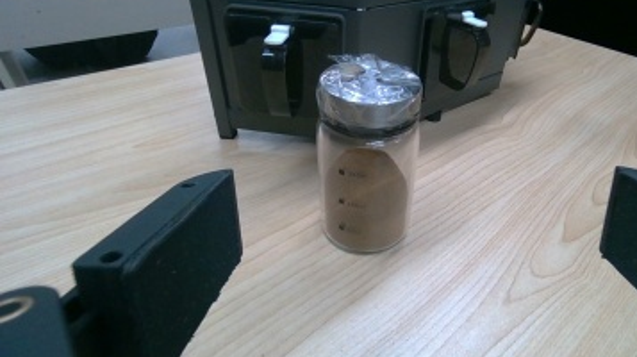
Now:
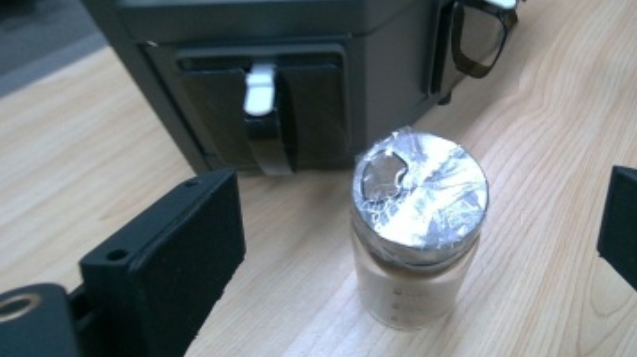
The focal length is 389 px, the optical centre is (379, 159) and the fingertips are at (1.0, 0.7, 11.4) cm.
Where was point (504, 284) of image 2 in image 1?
[451, 239]
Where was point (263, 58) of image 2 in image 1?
[286, 15]
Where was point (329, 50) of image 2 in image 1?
[333, 16]
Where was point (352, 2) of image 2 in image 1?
out of view
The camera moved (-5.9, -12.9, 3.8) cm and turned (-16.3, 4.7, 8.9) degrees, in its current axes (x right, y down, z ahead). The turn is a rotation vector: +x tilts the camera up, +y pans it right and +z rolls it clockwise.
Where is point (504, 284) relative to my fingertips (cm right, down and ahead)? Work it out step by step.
Same point in image 1: (451, 239)
Lens distortion: small
Without the rotation = (451, 239) rotated by (16.3, -4.7, -8.9) degrees = (420, 118)
Parallax in y = 118 - 284 = -166 px
Pixels from centre = 118 - 159 = -41 px
Depth = (focal length × move down - pixels from centre × move ahead) / parallax = (389 × (-12.9) - (-41) × 3.8) / (-166) = (-5018.1 - (-155.8)) / (-166) = -4862.3 / (-166) = 29.3 cm
Right of the camera = (x - centre x) × depth / focal length = (504 - 379) × 29.3 / 389 = 9.4 cm
Down from the camera = (y - centre y) × depth / focal length = (284 - 159) × 29.3 / 389 = 9.4 cm
Offset = (right, down, depth) - fingertips = (9.4, 9.4, 29.3) - (1.0, 0.7, 11.4) = (8.4, 8.7, 17.9) cm
Between the fingers? no
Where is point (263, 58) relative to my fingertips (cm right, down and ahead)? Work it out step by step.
Same point in image 1: (286, 15)
Lens distortion: small
Without the rotation = (286, 15) rotated by (16.3, -4.7, -8.9) degrees = (198, -113)
Parallax in y = -113 - 58 = -171 px
Pixels from centre = -113 - 159 = -272 px
Depth = (focal length × move down - pixels from centre × move ahead) / parallax = (389 × (-12.9) - (-272) × 3.8) / (-171) = (-5018.1 - (-1033.6)) / (-171) = -3984.5 / (-171) = 23.3 cm
Right of the camera = (x - centre x) × depth / focal length = (263 - 379) × 23.3 / 389 = -6.9 cm
Down from the camera = (y - centre y) × depth / focal length = (58 - 159) × 23.3 / 389 = -6.0 cm
Offset = (right, down, depth) - fingertips = (-6.9, -6.0, 23.3) - (1.0, 0.7, 11.4) = (-7.9, -6.7, 11.9) cm
Between the fingers? no
